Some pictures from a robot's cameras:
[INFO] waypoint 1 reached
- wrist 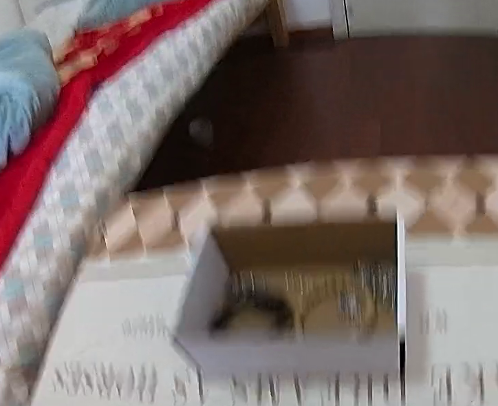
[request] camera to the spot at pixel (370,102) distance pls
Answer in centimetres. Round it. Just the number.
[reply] 151
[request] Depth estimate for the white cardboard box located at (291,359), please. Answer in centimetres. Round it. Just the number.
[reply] 30
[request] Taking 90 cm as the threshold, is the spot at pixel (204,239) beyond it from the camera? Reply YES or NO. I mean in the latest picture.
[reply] NO
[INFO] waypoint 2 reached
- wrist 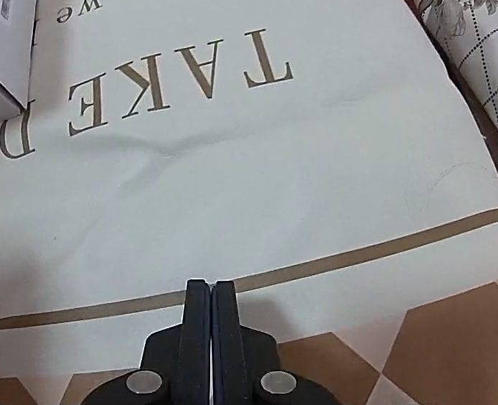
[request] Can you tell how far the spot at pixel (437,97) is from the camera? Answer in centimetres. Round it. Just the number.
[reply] 16
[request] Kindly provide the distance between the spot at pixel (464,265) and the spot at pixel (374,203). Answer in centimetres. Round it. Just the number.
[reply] 4
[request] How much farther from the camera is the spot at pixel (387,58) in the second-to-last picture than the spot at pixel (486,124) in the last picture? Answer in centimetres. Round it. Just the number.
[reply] 130
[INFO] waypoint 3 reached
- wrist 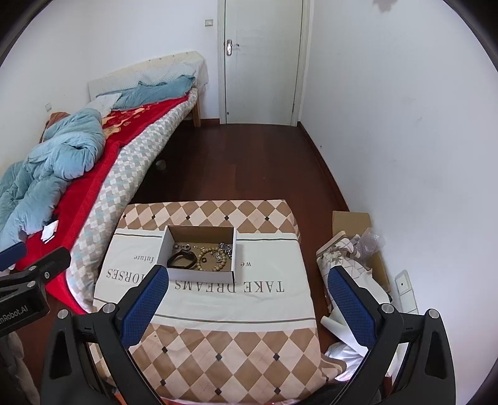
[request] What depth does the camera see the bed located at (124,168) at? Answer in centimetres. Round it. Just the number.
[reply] 73
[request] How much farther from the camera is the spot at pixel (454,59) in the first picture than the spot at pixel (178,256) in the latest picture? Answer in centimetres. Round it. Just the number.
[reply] 121
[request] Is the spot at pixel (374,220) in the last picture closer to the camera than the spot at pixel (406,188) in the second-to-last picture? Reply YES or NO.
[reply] NO
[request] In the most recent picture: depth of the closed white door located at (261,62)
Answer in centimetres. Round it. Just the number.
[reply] 158
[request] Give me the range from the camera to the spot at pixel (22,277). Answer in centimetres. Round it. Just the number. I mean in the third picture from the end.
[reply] 55
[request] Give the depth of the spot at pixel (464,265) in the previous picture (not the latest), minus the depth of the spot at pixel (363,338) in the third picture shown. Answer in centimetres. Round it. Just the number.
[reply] 8
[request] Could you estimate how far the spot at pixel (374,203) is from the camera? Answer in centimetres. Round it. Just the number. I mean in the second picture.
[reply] 15
